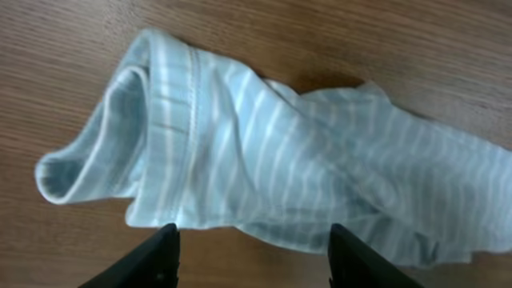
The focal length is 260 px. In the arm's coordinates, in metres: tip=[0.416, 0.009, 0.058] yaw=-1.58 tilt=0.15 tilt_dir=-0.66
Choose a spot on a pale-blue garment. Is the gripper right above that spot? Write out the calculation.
Pale-blue garment: pixel (228, 152)
Where the gripper would land: (246, 176)
Gap right in the image ≈ -0.009 m
Gap up in the image ≈ 0.015 m
Image right, in the arm's axes = (cos(yaw), sin(yaw)) = (cos(-1.58), sin(-1.58)) = (-0.009, -1.000)
Image up, in the arm's axes = (-sin(yaw), cos(yaw)) = (1.000, -0.009)
Move = gap right × image right + gap up × image up = -0.009 × (-0.009, -1.000) + 0.015 × (1.000, -0.009) = (0.015, 0.009) m
Goal = tip + move = (0.416, 0.009) + (0.015, 0.009) = (0.431, 0.018) m
Length of the move = √(0.015² + 0.009²) = 0.017 m
Lined up (within 0.02 m)? 0.017 < 0.02, so yes
